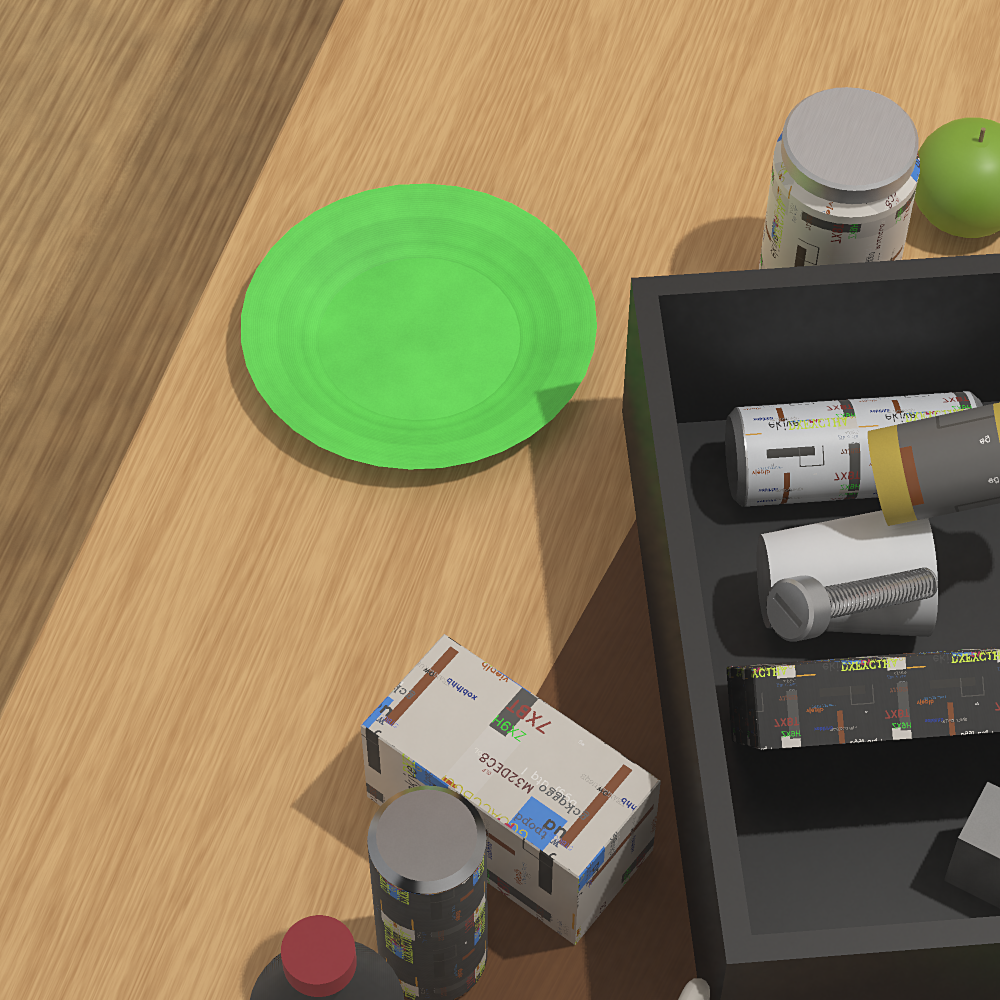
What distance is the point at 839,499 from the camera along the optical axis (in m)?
1.41

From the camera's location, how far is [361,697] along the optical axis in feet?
4.47

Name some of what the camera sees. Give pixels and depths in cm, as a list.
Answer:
- plate (418, 326): 148.7 cm

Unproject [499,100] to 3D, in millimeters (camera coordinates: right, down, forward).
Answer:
(0, -240, 1584)

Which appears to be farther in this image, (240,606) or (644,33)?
(644,33)

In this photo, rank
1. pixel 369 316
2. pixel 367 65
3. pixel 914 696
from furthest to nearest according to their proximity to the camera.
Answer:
1. pixel 367 65
2. pixel 369 316
3. pixel 914 696

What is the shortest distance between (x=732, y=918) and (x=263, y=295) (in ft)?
1.63

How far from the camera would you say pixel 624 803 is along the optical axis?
1242mm

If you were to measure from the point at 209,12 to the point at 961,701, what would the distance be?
1750 millimetres

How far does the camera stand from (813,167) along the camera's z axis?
4.552ft

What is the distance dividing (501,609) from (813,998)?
0.967ft

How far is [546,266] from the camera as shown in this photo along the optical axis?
4.912 feet

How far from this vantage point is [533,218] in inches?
59.46

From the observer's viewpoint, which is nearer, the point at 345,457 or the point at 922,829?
the point at 922,829

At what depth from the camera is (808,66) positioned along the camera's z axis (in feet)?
5.25

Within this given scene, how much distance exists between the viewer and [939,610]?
1.39 meters

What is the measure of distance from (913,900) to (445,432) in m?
0.36

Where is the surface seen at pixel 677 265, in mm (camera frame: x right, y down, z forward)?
(102, -135, 1516)
